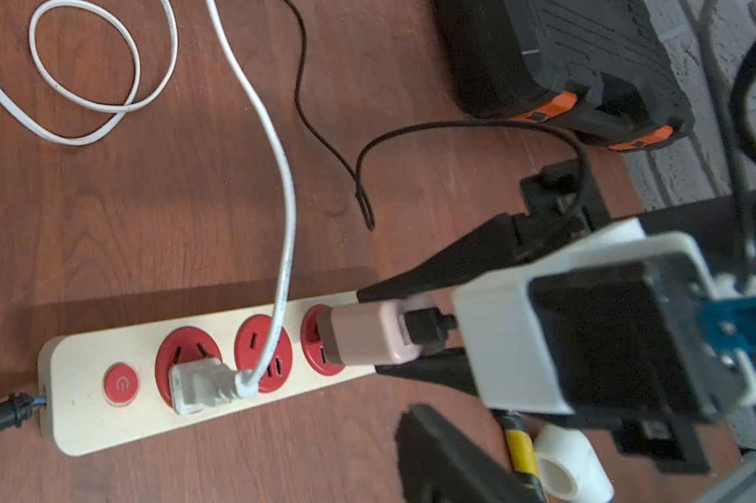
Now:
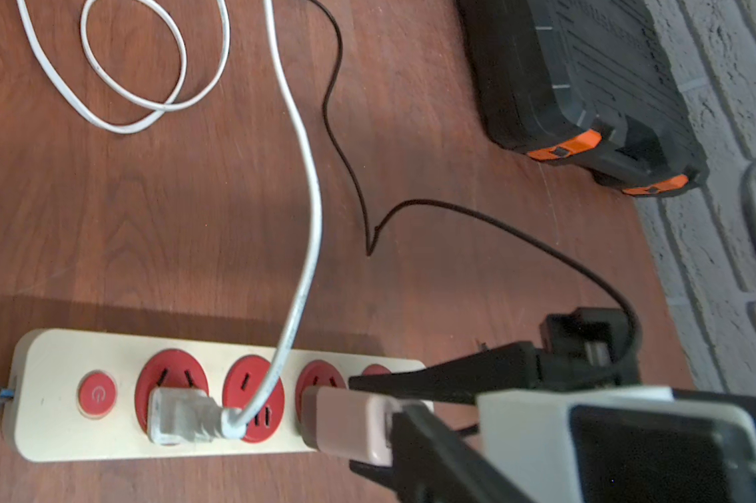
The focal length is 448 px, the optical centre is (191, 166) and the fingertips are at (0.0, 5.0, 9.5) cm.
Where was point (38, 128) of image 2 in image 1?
out of view
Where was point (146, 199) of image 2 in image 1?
[104, 212]
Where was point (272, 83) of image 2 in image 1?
[231, 79]
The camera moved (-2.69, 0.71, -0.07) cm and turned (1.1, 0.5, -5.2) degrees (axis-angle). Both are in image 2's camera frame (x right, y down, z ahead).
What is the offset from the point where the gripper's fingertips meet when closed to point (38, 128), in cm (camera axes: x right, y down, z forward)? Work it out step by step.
In image 1: out of view, so can't triangulate
Estimated depth ≈ 22.6 cm
Right of the camera = (x − centre x) × depth / focal length = (38 − 191) × 22.6 / 448 = -7.7 cm
Down from the camera = (y − centre y) × depth / focal length = (128 − 166) × 22.6 / 448 = -1.9 cm
From the fingertips = (right, down, depth) − fingertips = (-7.7, -1.9, 22.6) − (0.0, 5.0, 9.5) = (-7.7, -6.9, 13.1) cm
Would the fingertips close on that exact spot? no
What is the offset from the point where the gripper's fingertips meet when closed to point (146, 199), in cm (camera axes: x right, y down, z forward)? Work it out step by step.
In image 1: (104, 212)
Lens distortion: small
Corrected for the turn = (104, 212) rotated by (-1.1, -0.5, 5.2) degrees = (96, 212)
Parallax in x = 96 − 146 = -50 px
Pixels from centre = 96 − 191 = -95 px
Depth = (focal length × move right − pixels from centre × move ahead) / parallax = (448 × (-2.69) − (-95) × (-0.07)) / (-50) = (-1205.12 − 6.65) / (-50) = -1211.77 / (-50) = 24.2 cm
Right of the camera = (x − centre x) × depth / focal length = (146 − 191) × 24.2 / 448 = -2.4 cm
Down from the camera = (y − centre y) × depth / focal length = (199 − 166) × 24.2 / 448 = 1.8 cm
From the fingertips = (right, down, depth) − fingertips = (-2.4, 1.8, 24.2) − (0.0, 5.0, 9.5) = (-2.4, -3.2, 14.7) cm
Would the fingertips close on that exact spot? no
